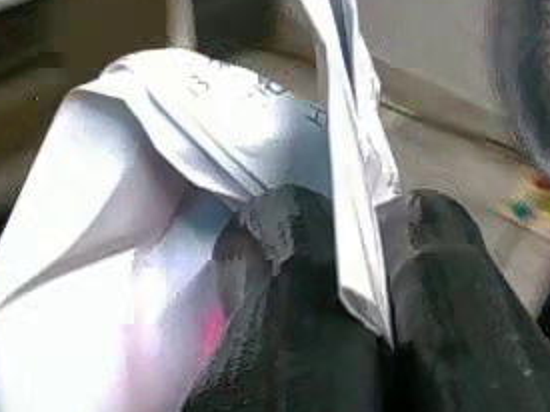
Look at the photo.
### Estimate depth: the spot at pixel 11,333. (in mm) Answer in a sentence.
Measured from the camera, the spot at pixel 11,333 is 111 mm away.

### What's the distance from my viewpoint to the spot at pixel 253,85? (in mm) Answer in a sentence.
The distance between the lens and the spot at pixel 253,85 is 115 mm.

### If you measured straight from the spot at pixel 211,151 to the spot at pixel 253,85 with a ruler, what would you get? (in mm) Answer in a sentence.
Taking depth into account, the spot at pixel 211,151 and the spot at pixel 253,85 are 12 mm apart.

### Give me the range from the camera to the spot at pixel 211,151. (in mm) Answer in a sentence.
The camera is separated from the spot at pixel 211,151 by 110 mm.

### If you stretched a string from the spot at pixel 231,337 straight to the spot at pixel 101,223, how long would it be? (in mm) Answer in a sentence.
The distance separating the spot at pixel 231,337 and the spot at pixel 101,223 is roughly 50 mm.

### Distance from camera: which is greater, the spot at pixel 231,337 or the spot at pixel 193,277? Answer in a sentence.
Between the spot at pixel 231,337 and the spot at pixel 193,277, the greater distance from the camera belongs to the spot at pixel 193,277.

